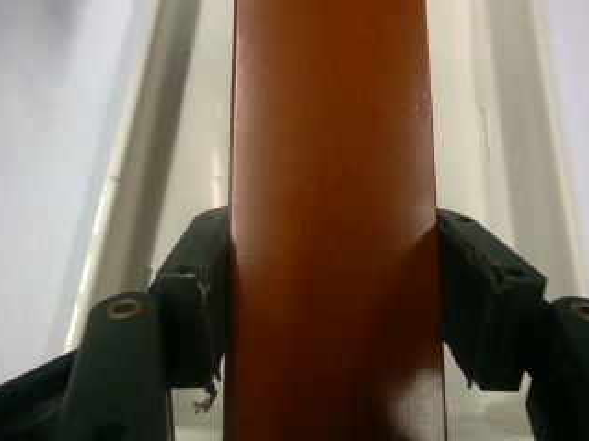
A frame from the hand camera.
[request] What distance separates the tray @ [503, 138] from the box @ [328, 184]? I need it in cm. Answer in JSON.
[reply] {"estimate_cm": 18.9}
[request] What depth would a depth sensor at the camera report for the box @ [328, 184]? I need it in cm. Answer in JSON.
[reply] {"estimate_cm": 8.1}
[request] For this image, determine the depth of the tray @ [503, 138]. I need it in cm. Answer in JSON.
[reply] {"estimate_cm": 22.8}
